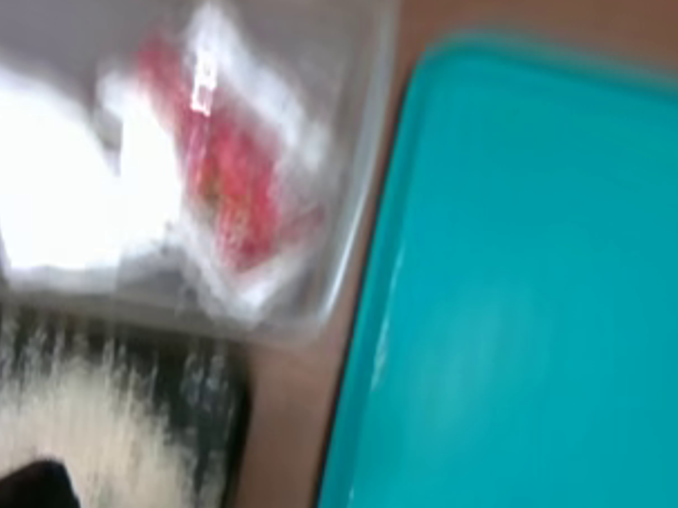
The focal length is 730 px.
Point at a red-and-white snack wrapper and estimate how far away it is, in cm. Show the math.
Location: (229, 104)
Opposite edges: (149, 38), (303, 269)
Size in pixels = sqrt((303 - 149)**2 + (269 - 38)**2) = 278 px
Real size ~ 16.1 cm
Depth = focal length * real size / size in pixels = 730 * 16.1 / 278 = 42.3 cm
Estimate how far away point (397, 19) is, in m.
0.468
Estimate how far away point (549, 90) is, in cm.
47.5
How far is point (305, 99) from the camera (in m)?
0.429
